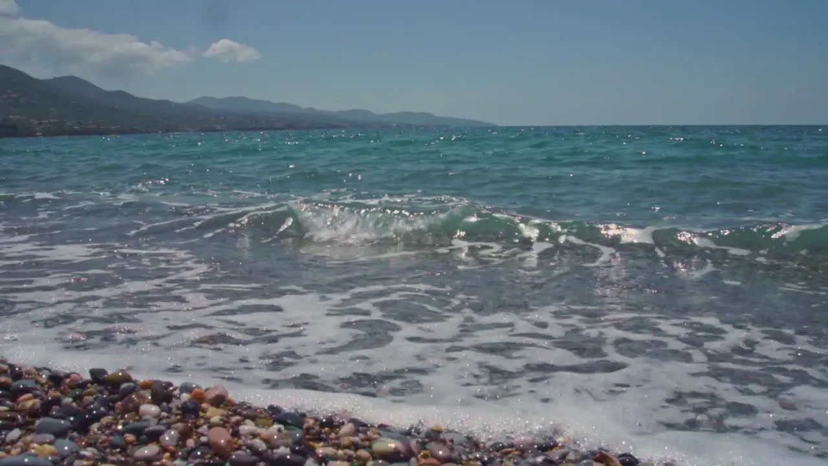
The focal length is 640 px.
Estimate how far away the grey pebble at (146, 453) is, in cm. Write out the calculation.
Endpoints: (133, 452), (160, 452)
Physical size ≈ 11.4 cm
Size in the image = 160 − 133 = 27 px
Distance = focal length × physical size / size in the image = 640 × 11.4 / 27 = 270.2 cm
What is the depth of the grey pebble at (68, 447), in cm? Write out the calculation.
Endpoints: (54, 448), (80, 448)
Physical size ≈ 10.9 cm
Size in the image = 80 − 54 = 26 px
Distance = focal length × physical size / size in the image = 640 × 10.9 / 26 = 268.3 cm
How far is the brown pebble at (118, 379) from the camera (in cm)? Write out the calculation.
Endpoints: (106, 384), (129, 373)
Physical size ≈ 13.5 cm
Size in the image = √((129 − 106)² + (384 − 373)²) = 25 px
Distance = focal length × physical size / size in the image = 640 × 13.5 / 25 = 345.6 cm
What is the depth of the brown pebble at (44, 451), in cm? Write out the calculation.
Endpoints: (31, 451), (56, 451)
Physical size ≈ 10.6 cm
Size in the image = 56 − 31 = 25 px
Distance = focal length × physical size / size in the image = 640 × 10.6 / 25 = 271.4 cm
